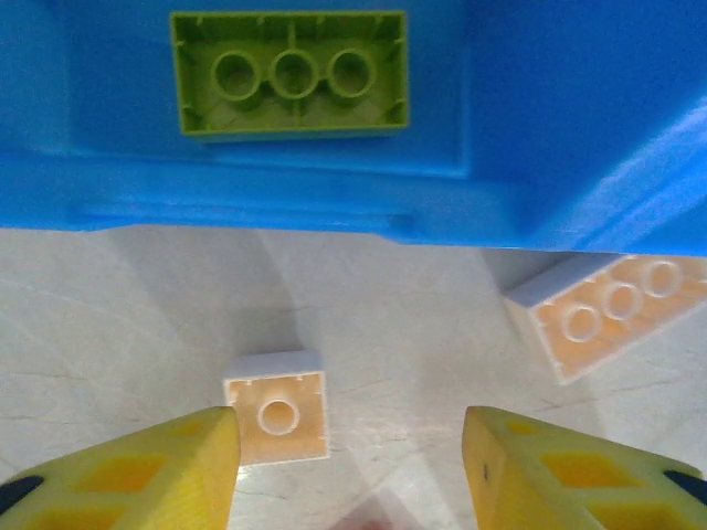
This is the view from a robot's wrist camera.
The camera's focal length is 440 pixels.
**What distance separates pixel (257, 176) from the camera?
A) 5cm
B) 9cm**
B) 9cm

**Pixel (241, 313) or pixel (116, 452): which one is nearer the camera?
A) pixel (241, 313)
B) pixel (116, 452)**
B) pixel (116, 452)

**Distance of pixel (301, 278) from the lens?
A) 16cm
B) 33cm
C) 72cm**
A) 16cm

**How far is pixel (434, 509) from me, looking through this camera?
A) 30cm
B) 11cm
C) 18cm**
C) 18cm

**Quick one: depth of pixel (699, 235)?
A) 11cm
B) 28cm
C) 46cm
D) 17cm**
A) 11cm

